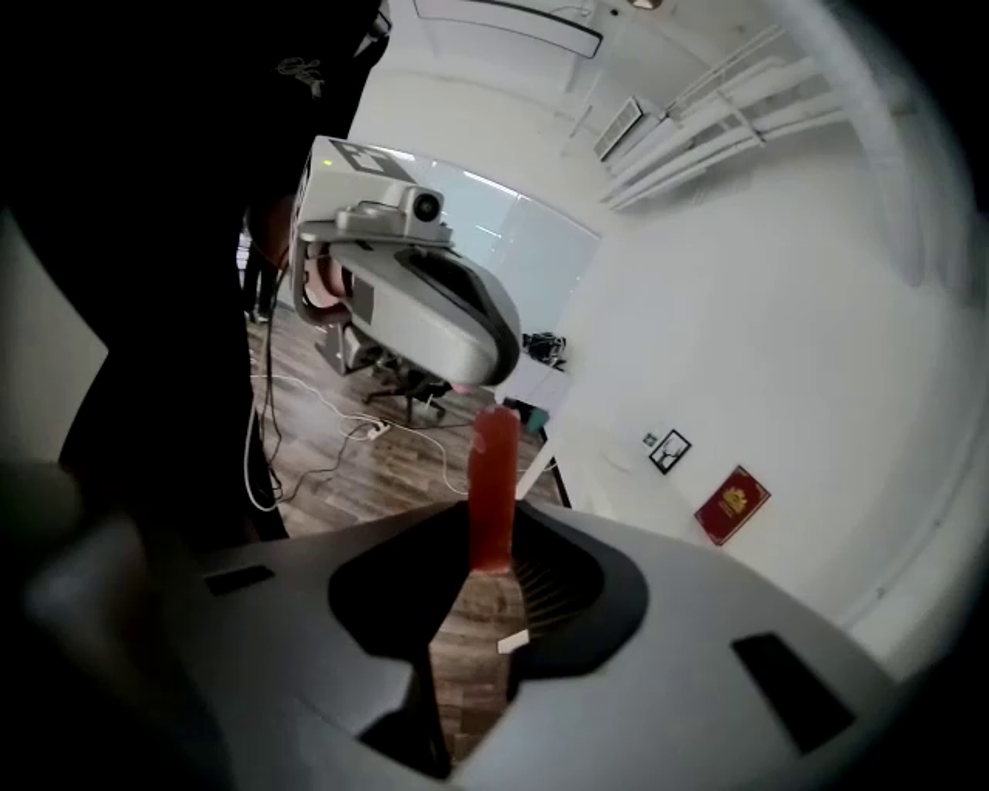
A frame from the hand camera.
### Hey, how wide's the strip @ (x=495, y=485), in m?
Just about 0.020 m.

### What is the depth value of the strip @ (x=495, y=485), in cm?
It's 9.4 cm away.

